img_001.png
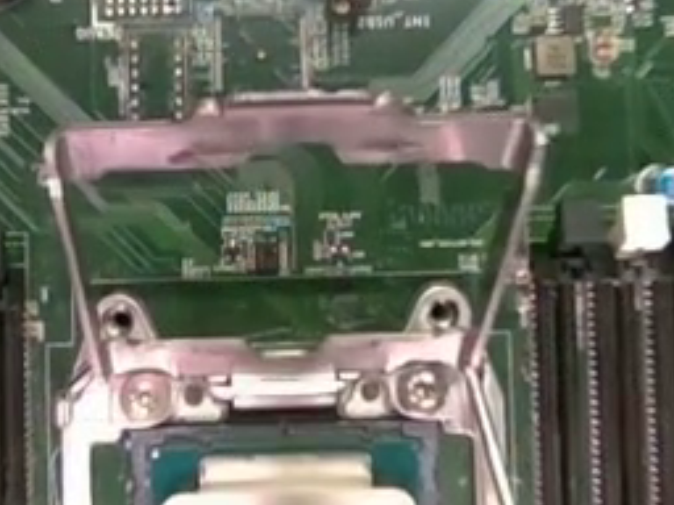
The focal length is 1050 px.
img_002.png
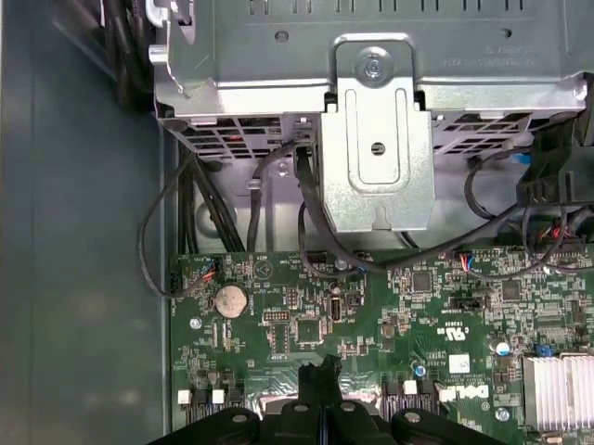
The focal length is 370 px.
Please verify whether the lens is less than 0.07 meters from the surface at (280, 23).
no

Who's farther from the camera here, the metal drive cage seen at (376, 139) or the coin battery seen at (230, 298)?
the coin battery

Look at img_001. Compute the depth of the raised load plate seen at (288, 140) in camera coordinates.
~0.183 meters

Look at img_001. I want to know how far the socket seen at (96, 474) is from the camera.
~0.178 meters

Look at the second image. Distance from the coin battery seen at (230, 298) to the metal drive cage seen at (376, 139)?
~0.135 meters

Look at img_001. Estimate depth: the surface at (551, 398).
~0.186 meters

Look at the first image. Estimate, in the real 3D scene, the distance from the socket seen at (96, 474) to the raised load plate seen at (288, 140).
~0.067 meters

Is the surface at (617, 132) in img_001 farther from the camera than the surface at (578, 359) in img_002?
no

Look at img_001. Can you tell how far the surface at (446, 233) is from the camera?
~0.187 meters

